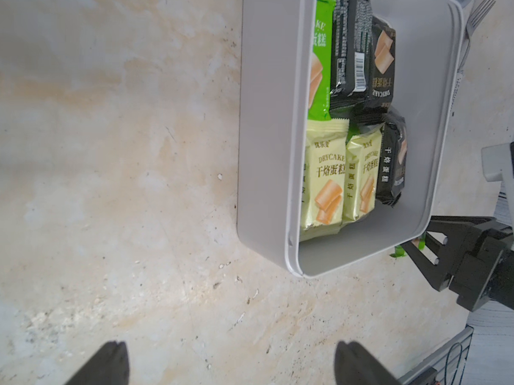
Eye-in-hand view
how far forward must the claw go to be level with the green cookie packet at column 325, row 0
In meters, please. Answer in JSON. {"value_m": 0.145}
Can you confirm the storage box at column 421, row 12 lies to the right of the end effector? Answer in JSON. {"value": true}
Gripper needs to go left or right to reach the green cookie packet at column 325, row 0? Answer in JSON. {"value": "right"}
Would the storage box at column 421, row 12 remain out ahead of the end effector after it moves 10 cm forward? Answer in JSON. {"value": true}
